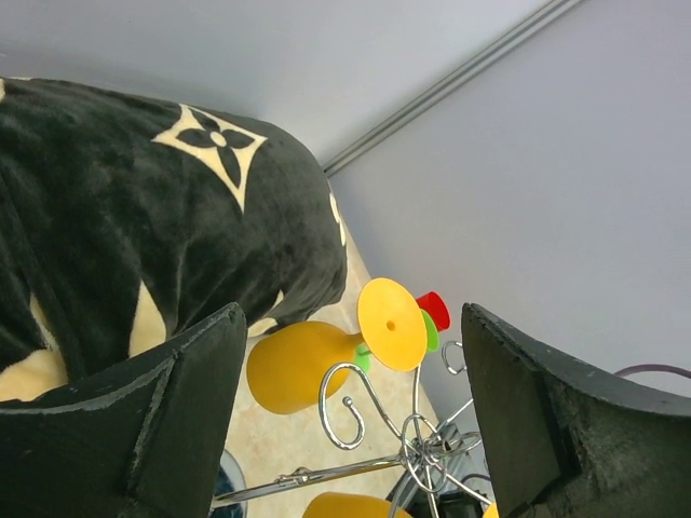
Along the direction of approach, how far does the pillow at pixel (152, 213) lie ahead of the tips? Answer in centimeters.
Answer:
18.7cm.
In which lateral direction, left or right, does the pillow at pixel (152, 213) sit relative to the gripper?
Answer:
Left.
